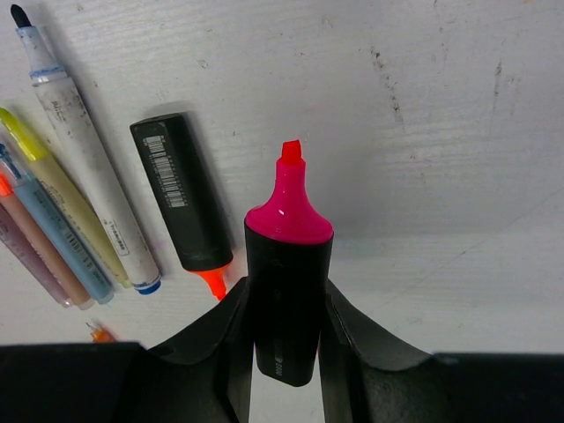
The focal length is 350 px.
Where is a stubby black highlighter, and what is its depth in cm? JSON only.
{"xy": [288, 238], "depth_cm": 9.8}
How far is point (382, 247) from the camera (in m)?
0.17
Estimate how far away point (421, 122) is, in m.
0.13
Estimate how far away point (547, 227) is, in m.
0.15
